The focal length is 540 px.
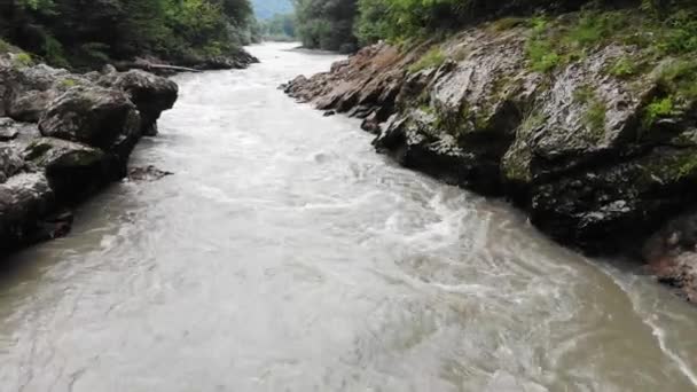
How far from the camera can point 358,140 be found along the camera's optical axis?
12.9 meters

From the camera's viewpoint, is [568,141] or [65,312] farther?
[568,141]

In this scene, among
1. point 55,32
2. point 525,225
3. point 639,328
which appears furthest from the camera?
point 55,32

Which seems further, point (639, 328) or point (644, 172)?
point (644, 172)

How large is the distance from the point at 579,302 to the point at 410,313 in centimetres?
176

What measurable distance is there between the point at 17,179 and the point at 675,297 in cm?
758

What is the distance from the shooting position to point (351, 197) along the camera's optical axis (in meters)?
8.84

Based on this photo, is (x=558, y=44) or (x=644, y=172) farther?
(x=558, y=44)

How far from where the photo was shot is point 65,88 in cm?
1027

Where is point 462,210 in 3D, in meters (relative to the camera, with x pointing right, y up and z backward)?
(1.72, -0.22, -8.16)

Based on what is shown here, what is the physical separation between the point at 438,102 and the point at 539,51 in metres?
1.97

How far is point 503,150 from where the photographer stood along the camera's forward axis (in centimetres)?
848

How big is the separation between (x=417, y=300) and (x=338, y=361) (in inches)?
51.0

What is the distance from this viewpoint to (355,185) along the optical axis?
9531mm

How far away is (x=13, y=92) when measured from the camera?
10.5m

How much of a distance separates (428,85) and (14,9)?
50.6ft

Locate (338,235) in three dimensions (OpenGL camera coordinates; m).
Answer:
(-0.13, -0.53, -7.25)

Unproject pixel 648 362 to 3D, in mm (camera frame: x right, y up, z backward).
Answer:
(2552, -1420, -4609)

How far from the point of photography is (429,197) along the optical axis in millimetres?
8773

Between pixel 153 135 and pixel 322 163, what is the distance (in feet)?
15.7

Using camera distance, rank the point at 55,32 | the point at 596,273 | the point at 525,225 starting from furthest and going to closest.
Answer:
the point at 55,32 > the point at 525,225 > the point at 596,273

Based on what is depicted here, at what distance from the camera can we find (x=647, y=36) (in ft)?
25.1

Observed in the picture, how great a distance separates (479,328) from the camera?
5.08 metres
